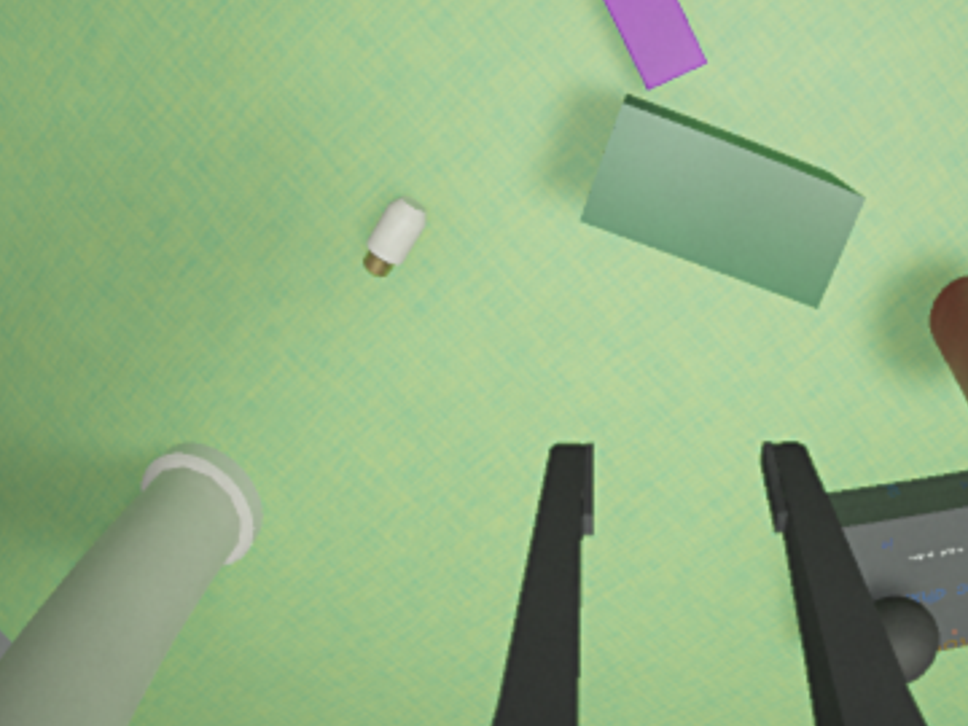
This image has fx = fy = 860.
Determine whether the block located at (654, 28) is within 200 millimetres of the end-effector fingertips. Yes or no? No.
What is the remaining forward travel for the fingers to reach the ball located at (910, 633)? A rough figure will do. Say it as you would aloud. One hundred sixty-five millimetres.
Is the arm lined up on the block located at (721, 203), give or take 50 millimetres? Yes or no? No.
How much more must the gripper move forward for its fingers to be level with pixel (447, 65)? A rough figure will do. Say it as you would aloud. Three hundred forty-three millimetres.
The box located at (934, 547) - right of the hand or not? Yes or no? Yes.
